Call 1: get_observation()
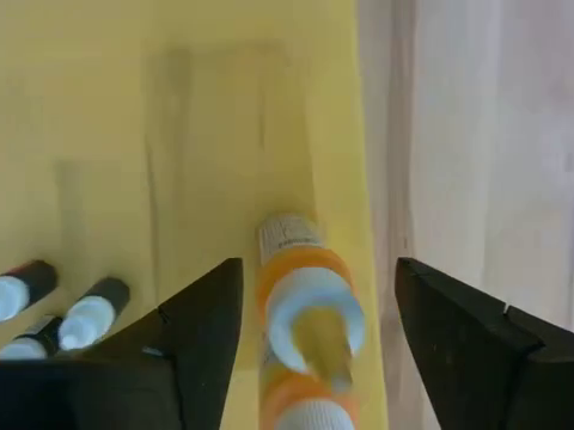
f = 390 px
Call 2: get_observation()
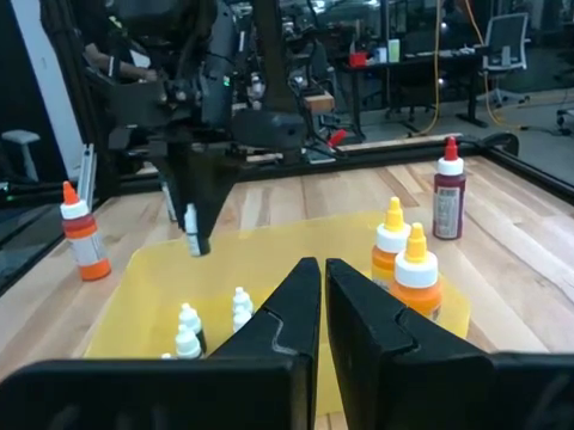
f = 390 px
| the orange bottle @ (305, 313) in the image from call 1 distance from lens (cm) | 10.5 |
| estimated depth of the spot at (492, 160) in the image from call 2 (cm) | 71.1 |
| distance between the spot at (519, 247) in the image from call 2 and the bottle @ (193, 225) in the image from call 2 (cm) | 35.4 |
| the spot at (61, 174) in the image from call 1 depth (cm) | 18.8 |
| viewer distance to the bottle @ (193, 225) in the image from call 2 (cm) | 34.1 |
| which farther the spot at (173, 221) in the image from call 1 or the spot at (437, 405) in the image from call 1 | spot at (173, 221) in the image from call 1 |
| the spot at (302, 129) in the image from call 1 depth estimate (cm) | 19.3 |
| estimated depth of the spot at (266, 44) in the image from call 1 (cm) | 18.6 |
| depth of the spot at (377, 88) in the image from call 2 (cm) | 411.1 |
